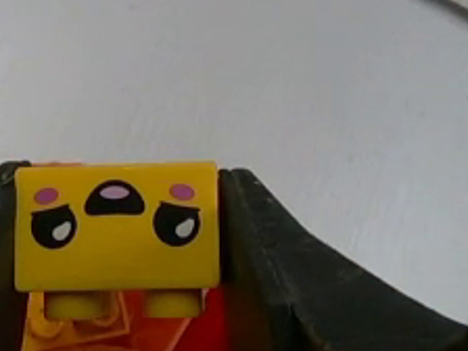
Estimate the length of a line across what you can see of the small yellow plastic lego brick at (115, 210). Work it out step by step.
Physical size: about 1.9 cm
Opposite edges: (115, 166), (117, 290)
Size in the image = sqrt((117 - 115)^2 + (290 - 166)^2) = 124 px
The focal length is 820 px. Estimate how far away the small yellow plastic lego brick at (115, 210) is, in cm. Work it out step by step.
Distance from the camera = focal length * physical size / size in the image = 820 * 1.9 / 124 = 12.6 cm
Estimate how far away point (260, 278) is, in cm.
9.1
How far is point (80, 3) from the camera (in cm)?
31.4
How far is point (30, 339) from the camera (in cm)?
16.0
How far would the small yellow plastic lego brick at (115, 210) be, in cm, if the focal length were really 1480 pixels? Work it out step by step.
Distance from the camera = focal length * physical size / size in the image = 1480 * 1.9 / 124 = 22.7 cm
